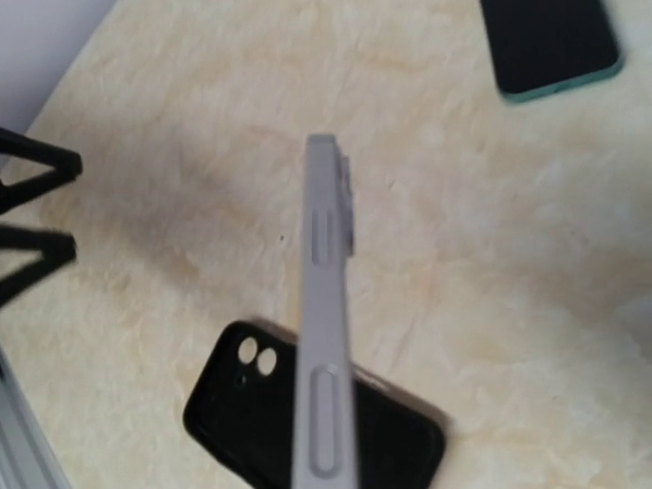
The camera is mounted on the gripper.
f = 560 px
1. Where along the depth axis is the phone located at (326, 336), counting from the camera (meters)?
0.083 m
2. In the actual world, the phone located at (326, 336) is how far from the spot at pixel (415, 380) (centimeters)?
19.4 cm
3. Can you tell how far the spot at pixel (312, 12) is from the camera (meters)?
0.430 m
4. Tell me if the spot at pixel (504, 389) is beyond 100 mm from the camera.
yes
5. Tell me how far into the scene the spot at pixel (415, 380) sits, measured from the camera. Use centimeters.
26.5 cm
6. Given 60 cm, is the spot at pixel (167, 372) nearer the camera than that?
yes
